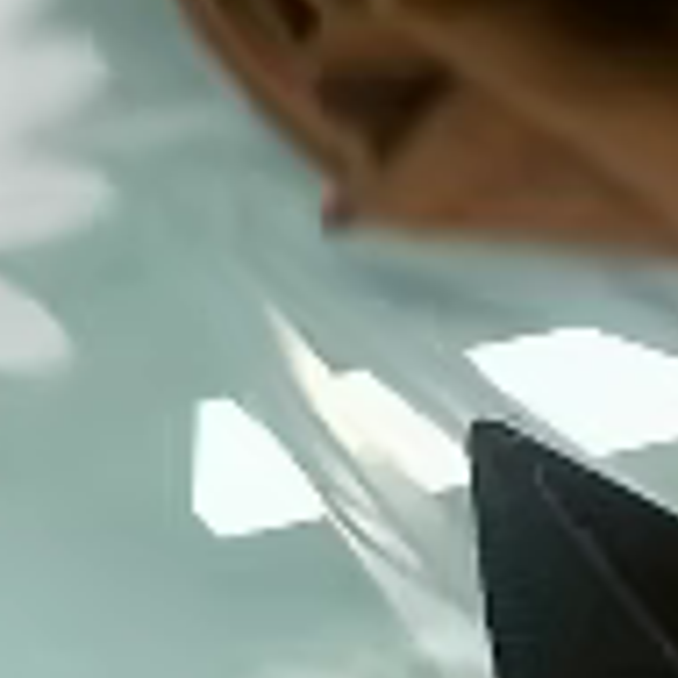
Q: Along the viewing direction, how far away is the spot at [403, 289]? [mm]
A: 284 mm
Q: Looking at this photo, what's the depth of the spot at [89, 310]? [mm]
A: 258 mm
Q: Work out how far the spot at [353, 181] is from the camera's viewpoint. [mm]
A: 271 mm
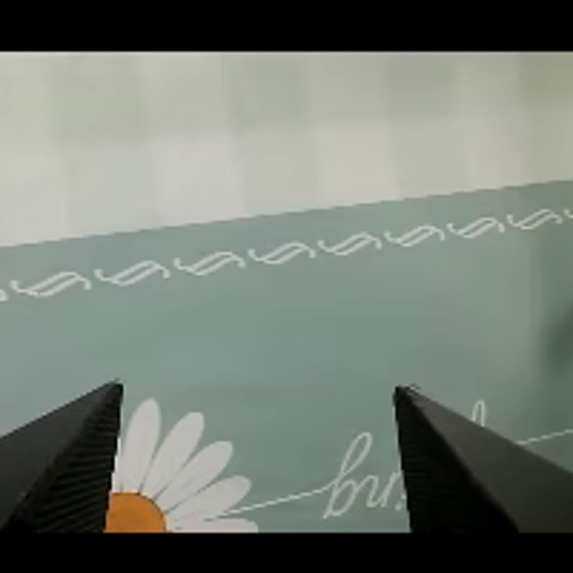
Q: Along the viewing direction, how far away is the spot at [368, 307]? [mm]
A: 333 mm
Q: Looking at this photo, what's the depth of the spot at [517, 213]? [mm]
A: 360 mm
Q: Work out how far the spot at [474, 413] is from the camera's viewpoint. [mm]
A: 348 mm
